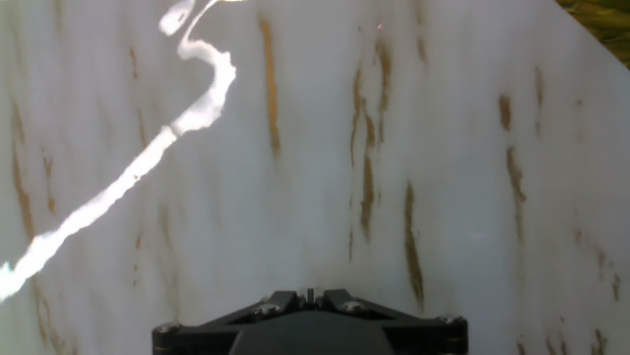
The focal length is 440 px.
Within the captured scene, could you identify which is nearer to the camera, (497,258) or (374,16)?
(497,258)

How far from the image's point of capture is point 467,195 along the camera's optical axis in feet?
0.829

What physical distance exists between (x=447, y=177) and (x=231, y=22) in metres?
0.169

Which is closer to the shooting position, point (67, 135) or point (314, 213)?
point (314, 213)

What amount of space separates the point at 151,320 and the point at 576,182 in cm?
27.3

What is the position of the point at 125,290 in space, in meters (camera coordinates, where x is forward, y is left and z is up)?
(0.304, 0.131, -0.080)

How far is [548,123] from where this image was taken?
0.244m

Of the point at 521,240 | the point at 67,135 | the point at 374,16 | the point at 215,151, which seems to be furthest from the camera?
the point at 67,135

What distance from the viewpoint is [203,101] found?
29.5cm

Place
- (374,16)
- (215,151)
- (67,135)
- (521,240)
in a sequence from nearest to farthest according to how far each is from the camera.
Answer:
1. (521,240)
2. (374,16)
3. (215,151)
4. (67,135)

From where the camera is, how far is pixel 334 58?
274 mm

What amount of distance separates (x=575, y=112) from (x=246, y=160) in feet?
0.629

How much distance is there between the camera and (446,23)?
10.15 inches

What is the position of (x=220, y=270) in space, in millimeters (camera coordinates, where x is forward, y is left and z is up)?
(288, 63, -63)

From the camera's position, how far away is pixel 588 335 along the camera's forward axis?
235 mm

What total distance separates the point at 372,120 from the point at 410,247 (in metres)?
0.078

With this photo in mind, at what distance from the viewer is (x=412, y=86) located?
262 millimetres

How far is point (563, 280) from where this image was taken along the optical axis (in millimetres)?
239

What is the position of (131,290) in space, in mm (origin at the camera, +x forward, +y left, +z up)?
(303, 126, -79)

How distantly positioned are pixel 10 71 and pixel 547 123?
14.62 inches

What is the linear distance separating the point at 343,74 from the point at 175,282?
17.4 cm

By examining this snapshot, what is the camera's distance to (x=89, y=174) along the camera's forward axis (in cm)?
31.5

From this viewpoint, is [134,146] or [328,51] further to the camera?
[134,146]
